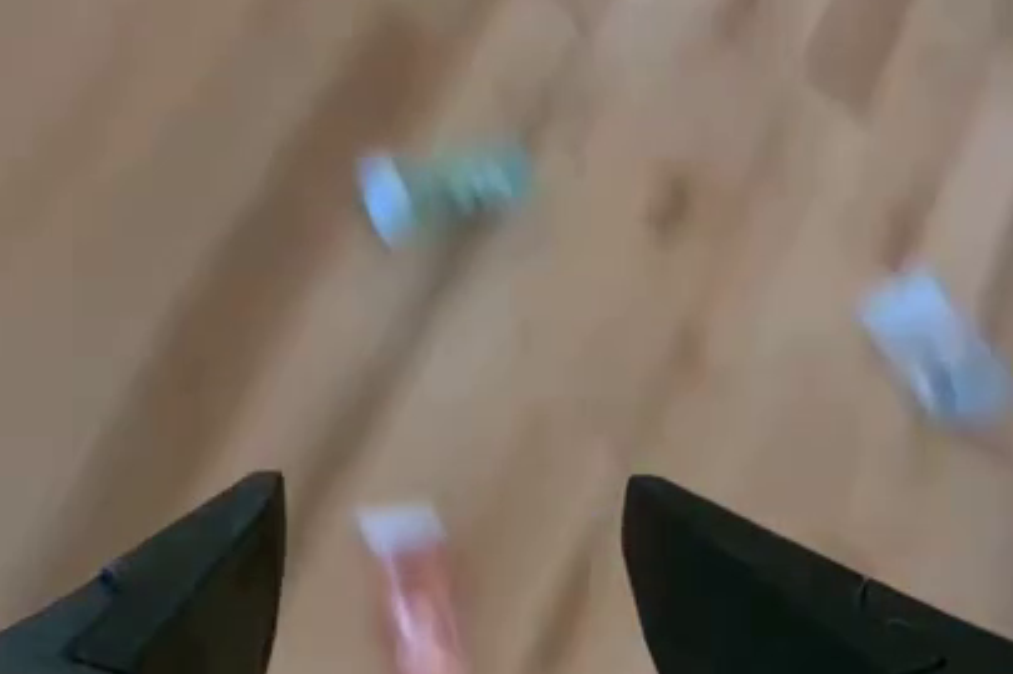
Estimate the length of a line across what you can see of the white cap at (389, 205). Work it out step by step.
True size: about 3.8 cm
Opposite edges: (368, 155), (404, 240)
Size in pixels = sqrt((404 - 368)^2 + (240 - 155)^2) = 92 px
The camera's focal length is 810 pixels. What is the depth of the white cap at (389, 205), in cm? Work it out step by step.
Distance from the camera = focal length * true size / size in pixels = 810 * 3.8 / 92 = 33.5 cm
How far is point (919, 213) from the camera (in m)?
0.373
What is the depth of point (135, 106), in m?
0.305
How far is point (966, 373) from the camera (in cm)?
34.5
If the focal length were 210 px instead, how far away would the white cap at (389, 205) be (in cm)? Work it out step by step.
Distance from the camera = focal length * true size / size in pixels = 210 * 3.8 / 92 = 8.7 cm
